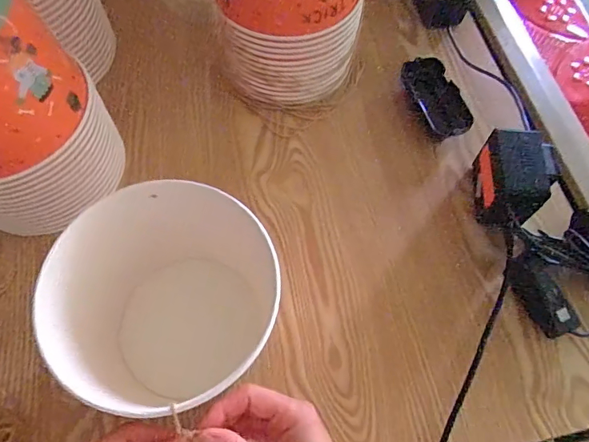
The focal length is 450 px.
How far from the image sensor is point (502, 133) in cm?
45.6

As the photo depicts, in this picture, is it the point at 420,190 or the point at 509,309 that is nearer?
the point at 509,309

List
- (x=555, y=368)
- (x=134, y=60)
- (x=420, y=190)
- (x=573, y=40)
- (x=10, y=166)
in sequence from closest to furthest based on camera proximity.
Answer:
(x=10, y=166) < (x=555, y=368) < (x=420, y=190) < (x=134, y=60) < (x=573, y=40)

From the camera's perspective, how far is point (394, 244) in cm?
47.1

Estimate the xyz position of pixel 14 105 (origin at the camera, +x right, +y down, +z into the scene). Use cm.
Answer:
(-20.7, -8.5, 33.5)

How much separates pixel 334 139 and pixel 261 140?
0.281ft

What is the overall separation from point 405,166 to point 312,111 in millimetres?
127

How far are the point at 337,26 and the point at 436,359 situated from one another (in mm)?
347

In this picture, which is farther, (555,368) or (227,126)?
(227,126)

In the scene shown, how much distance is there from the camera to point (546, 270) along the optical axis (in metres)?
0.437

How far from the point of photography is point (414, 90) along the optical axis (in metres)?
0.544

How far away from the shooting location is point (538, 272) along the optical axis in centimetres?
43.7

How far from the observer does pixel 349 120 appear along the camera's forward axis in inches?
21.16

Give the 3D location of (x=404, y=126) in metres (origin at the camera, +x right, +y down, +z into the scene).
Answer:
(0.131, -0.113, 0.538)

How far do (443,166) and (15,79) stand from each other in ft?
1.368

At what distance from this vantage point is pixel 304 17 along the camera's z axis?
0.442 metres

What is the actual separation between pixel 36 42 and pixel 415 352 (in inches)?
16.18

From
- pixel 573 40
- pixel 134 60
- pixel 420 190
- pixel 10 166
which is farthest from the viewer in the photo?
pixel 573 40

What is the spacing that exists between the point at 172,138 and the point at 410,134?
278 mm

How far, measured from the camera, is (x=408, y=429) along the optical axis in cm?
39.8

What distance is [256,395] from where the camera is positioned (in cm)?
30.9

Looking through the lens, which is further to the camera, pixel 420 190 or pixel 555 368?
pixel 420 190

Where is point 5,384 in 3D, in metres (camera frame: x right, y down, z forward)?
(-0.259, 0.147, 0.406)
